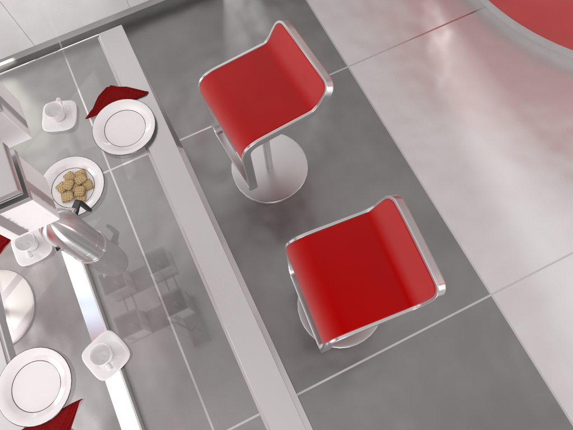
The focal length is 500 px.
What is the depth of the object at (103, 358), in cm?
144.4
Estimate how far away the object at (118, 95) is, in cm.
173.4
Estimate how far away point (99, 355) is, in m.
1.393
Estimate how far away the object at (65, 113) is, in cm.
171.3
